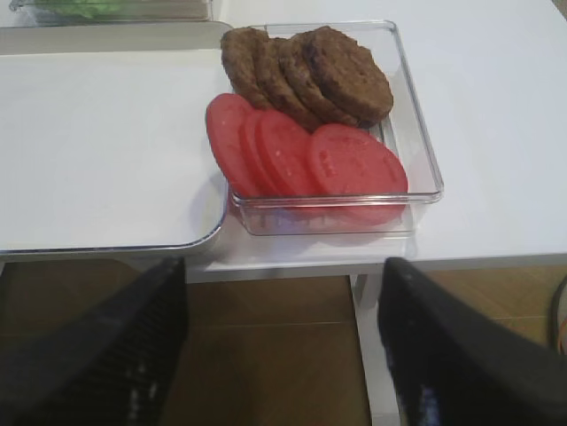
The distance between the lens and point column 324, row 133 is 31.6 cm.
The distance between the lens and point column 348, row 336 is 103.1 cm.
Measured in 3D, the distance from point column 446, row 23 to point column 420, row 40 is 4.2 cm.
